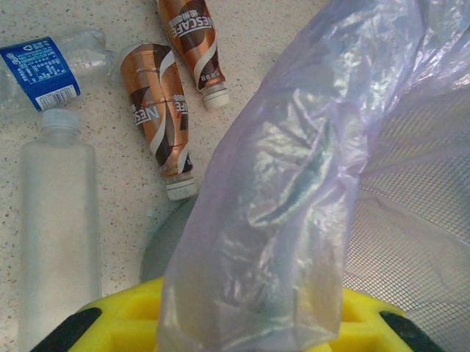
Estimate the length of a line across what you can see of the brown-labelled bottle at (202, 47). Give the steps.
Real span ≈ 4.5 cm
Edges: (182, 56), (216, 42)
Span in the image = sqrt((216 - 182)^2 + (56 - 42)^2) = 37 px
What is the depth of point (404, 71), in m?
0.085
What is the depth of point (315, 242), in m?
0.059
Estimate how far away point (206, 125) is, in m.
0.366
